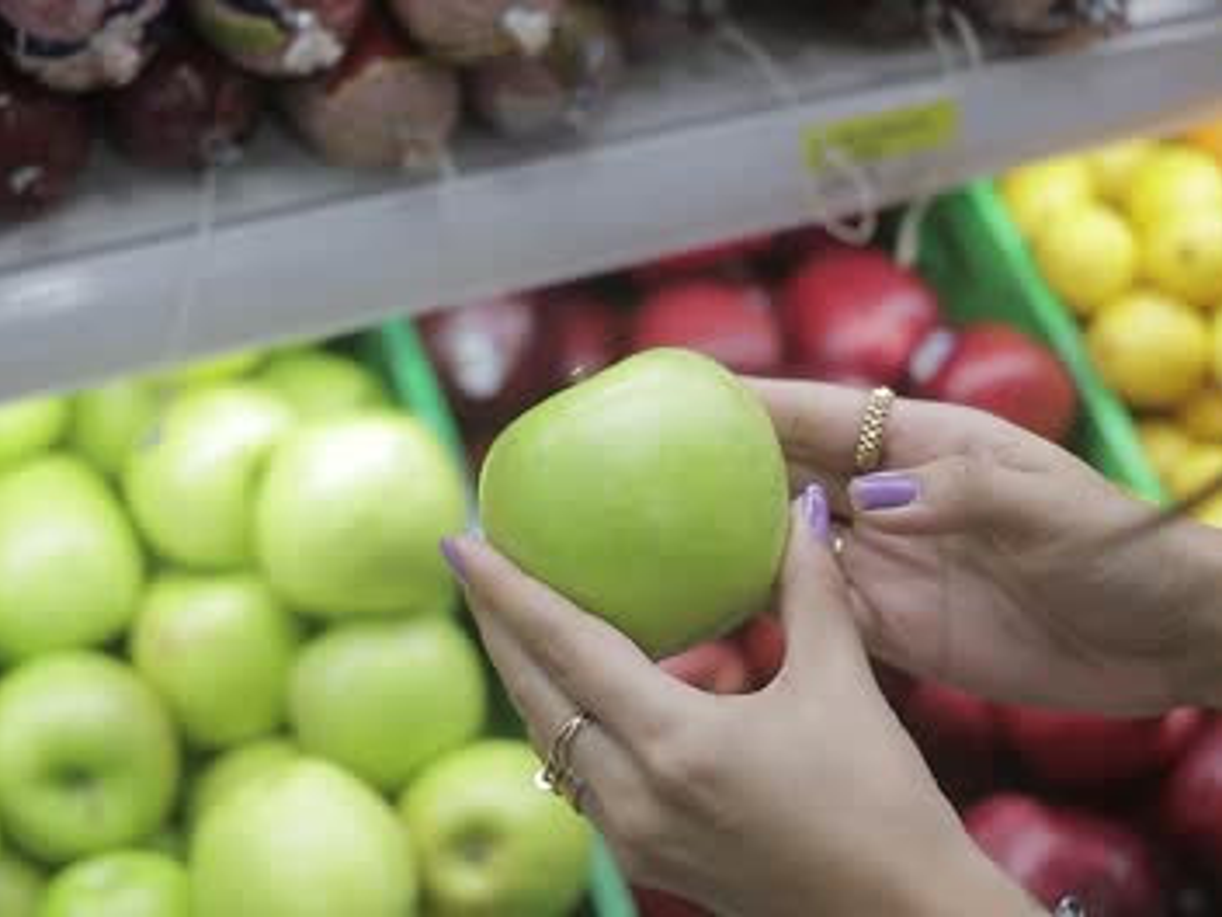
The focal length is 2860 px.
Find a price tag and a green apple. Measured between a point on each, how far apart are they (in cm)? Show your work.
Price tag: pixel (883, 137), depth ≈ 106.7 cm
Green apple: pixel (647, 498), depth ≈ 83.6 cm
Gap in the image plane ≈ 16.6 cm
Depth gap = 106.7 - 83.6 = 23.1 cm
Distance = √(gap in the image plane² + depth gap²) = √(16.6² + 23.1²) = 28.4 cm
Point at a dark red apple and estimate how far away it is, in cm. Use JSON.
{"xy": [1098, 745], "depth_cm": 110.0}
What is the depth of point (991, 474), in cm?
89.9
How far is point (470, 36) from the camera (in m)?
0.992
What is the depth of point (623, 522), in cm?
83.6
